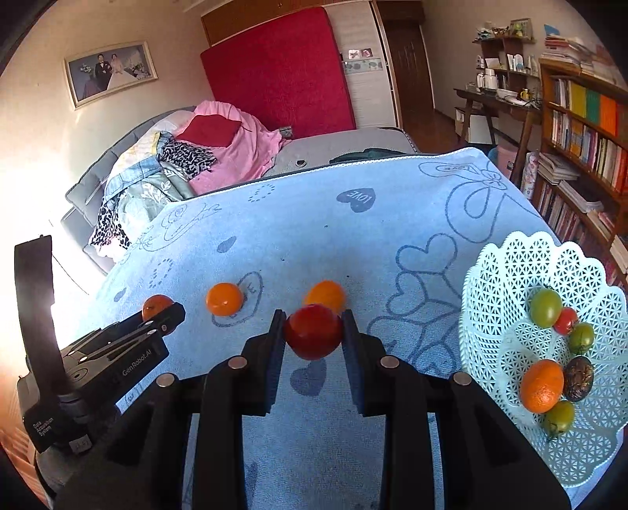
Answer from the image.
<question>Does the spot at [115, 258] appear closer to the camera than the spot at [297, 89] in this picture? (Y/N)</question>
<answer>Y</answer>
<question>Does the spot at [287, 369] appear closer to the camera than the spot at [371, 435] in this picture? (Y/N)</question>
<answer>N</answer>
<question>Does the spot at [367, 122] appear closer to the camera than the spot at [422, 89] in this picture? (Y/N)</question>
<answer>Y</answer>
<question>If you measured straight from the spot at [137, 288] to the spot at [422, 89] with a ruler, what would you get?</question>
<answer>558.2 cm</answer>
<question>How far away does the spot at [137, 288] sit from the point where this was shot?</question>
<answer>33.4 cm</answer>
